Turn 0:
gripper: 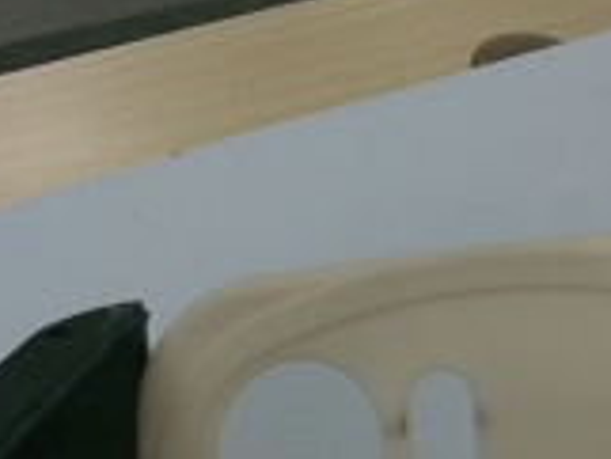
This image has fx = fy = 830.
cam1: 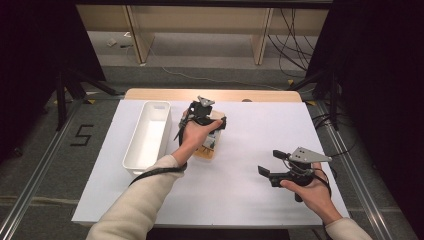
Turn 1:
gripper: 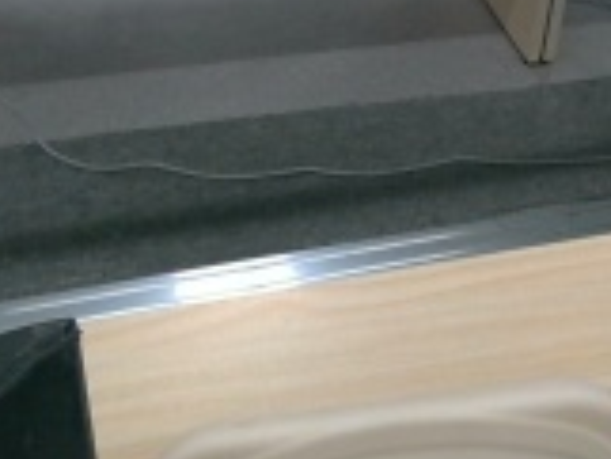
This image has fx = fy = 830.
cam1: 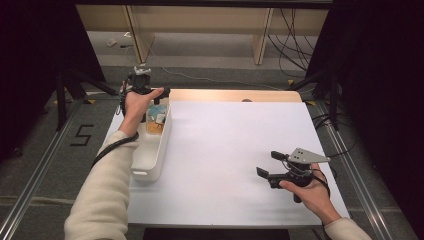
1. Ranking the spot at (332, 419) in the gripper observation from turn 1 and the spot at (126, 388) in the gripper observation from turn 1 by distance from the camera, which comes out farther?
The spot at (126, 388) in the gripper observation from turn 1
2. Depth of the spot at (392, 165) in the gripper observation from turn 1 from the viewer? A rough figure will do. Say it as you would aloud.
One hundred forty-seven centimetres
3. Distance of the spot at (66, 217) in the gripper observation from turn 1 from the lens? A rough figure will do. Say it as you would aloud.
One hundred forty-one centimetres
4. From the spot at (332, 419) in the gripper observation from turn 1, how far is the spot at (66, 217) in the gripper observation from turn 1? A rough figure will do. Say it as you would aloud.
One hundred thirty-five centimetres
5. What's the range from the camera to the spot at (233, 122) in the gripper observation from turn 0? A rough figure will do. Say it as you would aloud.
Thirty-two centimetres
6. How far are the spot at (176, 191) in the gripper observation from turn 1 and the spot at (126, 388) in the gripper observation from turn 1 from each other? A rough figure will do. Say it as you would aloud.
One hundred fourteen centimetres
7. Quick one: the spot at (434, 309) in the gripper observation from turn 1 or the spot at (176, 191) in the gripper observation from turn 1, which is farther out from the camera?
The spot at (176, 191) in the gripper observation from turn 1
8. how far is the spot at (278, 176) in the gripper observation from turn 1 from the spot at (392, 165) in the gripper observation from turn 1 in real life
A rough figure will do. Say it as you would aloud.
Twenty centimetres
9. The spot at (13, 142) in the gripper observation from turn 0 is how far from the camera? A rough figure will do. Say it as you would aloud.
Thirty-three centimetres
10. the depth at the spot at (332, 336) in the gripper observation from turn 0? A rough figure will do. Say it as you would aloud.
Nine centimetres
